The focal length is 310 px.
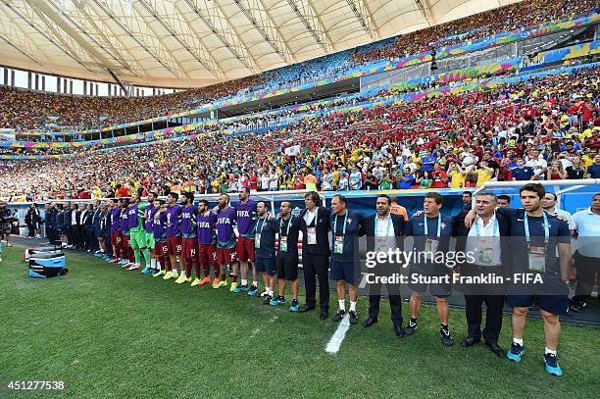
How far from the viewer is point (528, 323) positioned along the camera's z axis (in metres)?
4.05

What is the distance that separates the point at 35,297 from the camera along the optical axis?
5.54 meters

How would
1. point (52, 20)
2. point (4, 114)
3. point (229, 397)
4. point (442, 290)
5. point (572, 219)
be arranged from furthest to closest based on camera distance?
point (4, 114)
point (52, 20)
point (572, 219)
point (442, 290)
point (229, 397)

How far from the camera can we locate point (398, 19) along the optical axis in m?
30.7

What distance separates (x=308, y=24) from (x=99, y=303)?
32083 mm

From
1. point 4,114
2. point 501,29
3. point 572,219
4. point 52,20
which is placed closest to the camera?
point 572,219

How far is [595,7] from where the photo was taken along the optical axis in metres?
19.3

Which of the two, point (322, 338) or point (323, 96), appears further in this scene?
point (323, 96)

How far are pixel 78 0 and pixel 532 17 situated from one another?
37100 millimetres

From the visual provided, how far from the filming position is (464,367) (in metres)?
3.08

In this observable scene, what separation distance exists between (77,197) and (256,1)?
23.1 metres

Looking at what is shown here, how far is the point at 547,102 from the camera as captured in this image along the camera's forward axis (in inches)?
497

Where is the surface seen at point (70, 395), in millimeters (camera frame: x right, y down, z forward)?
(-2043, 1742, 2711)

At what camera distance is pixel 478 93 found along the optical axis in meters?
17.4

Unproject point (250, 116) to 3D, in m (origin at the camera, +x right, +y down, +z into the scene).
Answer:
(-5.26, -8.86, 32.44)

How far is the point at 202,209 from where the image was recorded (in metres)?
6.18

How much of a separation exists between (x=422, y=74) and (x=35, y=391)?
26.5m

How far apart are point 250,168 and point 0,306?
488 inches

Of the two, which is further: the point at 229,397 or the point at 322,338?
the point at 322,338

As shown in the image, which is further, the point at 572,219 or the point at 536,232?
the point at 572,219

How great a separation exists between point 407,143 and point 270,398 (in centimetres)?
1215

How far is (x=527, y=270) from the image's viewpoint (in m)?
3.05

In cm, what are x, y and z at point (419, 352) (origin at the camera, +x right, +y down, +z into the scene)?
(132, 169, 338)
